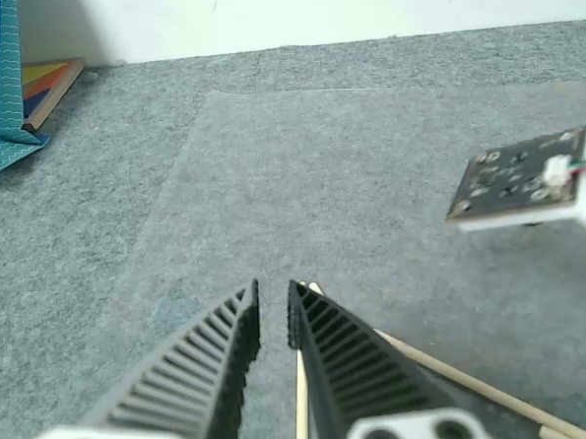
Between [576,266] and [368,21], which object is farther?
[368,21]

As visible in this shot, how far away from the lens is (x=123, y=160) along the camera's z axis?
382 mm

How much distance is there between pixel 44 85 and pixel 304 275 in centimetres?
36.7

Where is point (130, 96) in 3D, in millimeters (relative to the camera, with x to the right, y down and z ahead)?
(-163, -123, 447)

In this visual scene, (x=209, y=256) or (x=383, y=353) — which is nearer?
(x=383, y=353)

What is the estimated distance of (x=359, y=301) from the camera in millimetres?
262

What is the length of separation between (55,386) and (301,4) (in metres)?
0.381

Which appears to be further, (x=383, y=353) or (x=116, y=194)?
(x=116, y=194)

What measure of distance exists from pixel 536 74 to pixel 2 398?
44.9 cm

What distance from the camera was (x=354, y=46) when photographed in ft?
1.457

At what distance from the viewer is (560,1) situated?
40.9 cm

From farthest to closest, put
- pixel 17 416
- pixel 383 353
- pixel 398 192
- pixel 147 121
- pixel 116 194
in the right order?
pixel 147 121 → pixel 116 194 → pixel 398 192 → pixel 17 416 → pixel 383 353

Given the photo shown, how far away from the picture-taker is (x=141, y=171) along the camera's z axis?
37.0 cm

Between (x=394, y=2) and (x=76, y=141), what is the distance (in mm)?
325

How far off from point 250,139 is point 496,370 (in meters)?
0.250

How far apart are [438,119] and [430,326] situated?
0.593 feet

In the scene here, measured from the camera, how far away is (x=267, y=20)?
0.447 m

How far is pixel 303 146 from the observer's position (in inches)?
14.13

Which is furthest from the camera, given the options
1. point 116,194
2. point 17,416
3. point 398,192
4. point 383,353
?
point 116,194

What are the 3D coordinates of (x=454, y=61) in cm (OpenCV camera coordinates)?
(14.5, -14.2, 40.1)

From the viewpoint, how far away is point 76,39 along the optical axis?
481 millimetres

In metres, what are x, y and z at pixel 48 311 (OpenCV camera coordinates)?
(-0.159, 0.060, 0.292)

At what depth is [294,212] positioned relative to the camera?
1.032 ft
